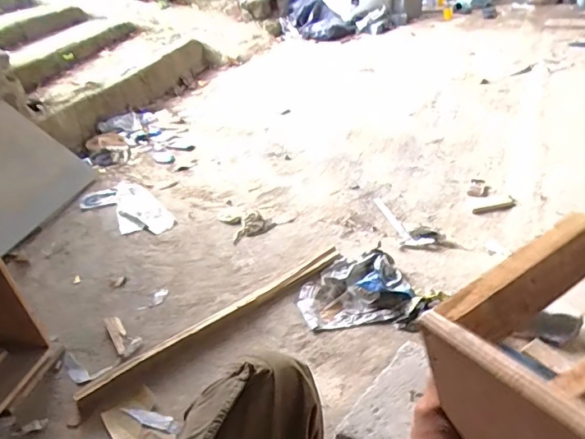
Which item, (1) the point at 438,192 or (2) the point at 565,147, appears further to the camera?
(2) the point at 565,147

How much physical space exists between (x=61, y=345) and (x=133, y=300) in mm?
219

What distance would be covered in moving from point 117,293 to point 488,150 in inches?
61.46

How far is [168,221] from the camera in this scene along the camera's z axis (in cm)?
168.3

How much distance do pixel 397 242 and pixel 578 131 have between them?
115.4 cm

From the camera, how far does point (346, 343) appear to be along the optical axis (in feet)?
3.800

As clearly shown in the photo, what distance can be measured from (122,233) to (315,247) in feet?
2.277

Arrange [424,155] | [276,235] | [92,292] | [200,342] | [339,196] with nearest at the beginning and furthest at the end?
[200,342], [92,292], [276,235], [339,196], [424,155]

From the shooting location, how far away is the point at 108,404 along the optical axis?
1072 mm

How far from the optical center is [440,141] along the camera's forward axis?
215.4 centimetres

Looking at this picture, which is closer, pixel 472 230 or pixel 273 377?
pixel 273 377

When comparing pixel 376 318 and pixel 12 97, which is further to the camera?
pixel 12 97

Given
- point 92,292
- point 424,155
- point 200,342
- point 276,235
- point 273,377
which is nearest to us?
point 273,377

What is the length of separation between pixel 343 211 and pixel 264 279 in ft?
1.590

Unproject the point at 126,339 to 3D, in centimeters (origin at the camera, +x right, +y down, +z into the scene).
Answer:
(-44.1, 31.8, 124.7)

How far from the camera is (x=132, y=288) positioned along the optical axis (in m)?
1.408

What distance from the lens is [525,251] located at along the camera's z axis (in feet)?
1.463

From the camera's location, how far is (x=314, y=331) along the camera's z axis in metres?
1.201

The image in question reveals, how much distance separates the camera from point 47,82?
7.938ft

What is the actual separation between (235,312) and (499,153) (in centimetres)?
134.2

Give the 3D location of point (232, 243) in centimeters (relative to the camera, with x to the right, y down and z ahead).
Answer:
(-19.8, 8.0, 155.3)

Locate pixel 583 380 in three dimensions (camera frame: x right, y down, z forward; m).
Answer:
(0.316, 0.174, 0.508)

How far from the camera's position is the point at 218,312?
1265 millimetres
